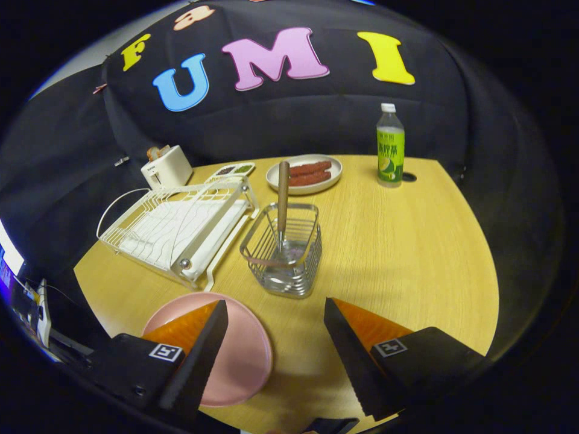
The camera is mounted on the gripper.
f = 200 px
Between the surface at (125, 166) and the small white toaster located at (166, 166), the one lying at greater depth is the surface at (125, 166).
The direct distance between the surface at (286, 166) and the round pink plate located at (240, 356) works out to 0.273 m.
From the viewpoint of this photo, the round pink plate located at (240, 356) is 0.170 m away.
